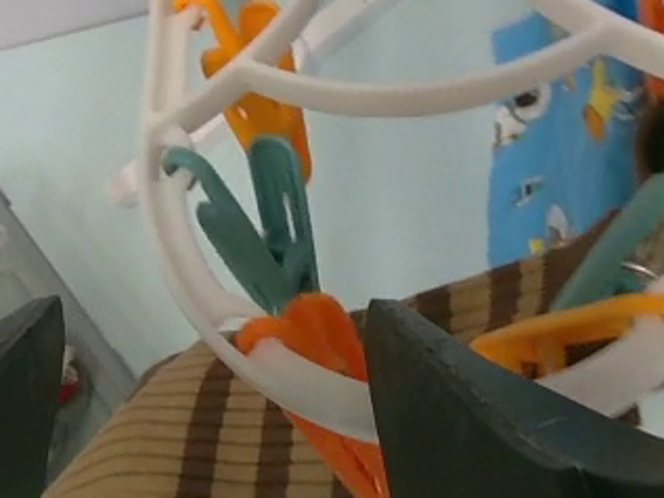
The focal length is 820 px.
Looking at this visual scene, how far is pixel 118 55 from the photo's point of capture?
793 mm

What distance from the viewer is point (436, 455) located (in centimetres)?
10.6

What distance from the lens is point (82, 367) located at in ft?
2.134

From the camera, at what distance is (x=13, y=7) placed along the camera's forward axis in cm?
79.9

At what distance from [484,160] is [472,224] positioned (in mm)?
51

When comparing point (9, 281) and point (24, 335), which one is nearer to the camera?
point (24, 335)

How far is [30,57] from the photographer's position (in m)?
0.841

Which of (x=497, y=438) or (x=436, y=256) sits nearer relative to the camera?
(x=497, y=438)

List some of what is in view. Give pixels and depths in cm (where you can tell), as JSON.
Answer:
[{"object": "orange clip", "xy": [317, 344]}, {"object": "striped sock", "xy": [208, 429], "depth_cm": 28.5}, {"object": "hanger ring", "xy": [386, 95]}]

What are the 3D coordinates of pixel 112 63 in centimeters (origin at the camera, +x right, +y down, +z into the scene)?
(-21.8, -18.2, 79.1)

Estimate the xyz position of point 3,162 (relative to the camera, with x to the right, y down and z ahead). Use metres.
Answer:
(-0.332, -0.084, 0.793)

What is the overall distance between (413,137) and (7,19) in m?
0.468

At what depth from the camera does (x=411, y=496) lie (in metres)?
0.117

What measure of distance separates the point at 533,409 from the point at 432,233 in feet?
1.698

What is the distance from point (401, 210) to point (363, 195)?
33 mm

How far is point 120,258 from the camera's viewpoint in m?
0.694

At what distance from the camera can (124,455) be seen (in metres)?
0.282
